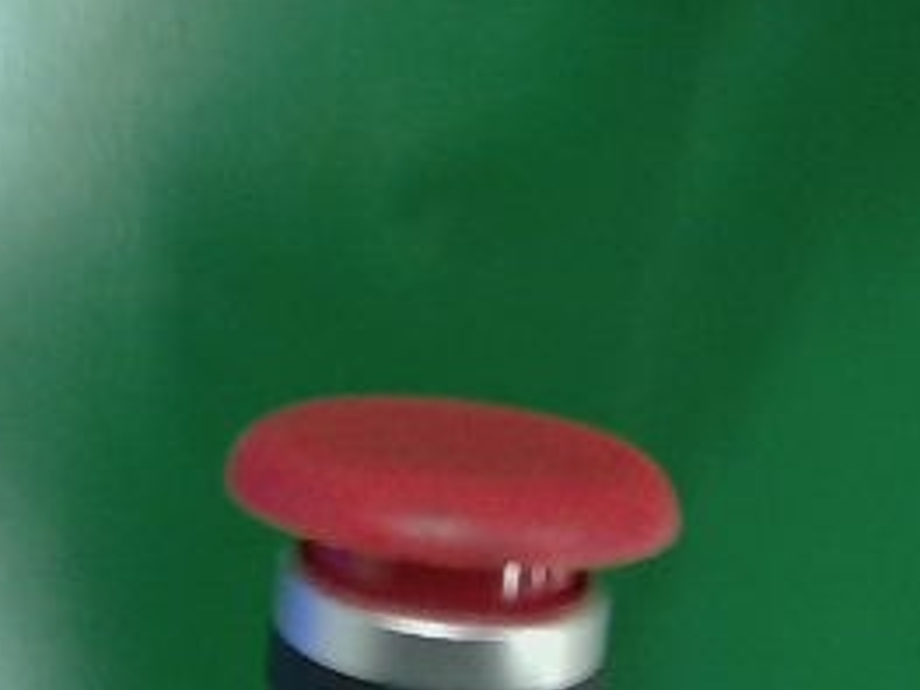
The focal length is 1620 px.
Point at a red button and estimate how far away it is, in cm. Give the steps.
Position in the image: (449, 481)
Endpoints: (229, 461), (678, 506)
Size in pixels = sqrt((678 - 229)**2 + (506 - 461)**2) = 451 px
Physical size ~ 3.8 cm
Depth = focal length * physical size / size in pixels = 1620 * 3.8 / 451 = 13.6 cm
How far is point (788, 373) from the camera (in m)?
0.21
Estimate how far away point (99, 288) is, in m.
0.21
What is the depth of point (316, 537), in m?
0.14
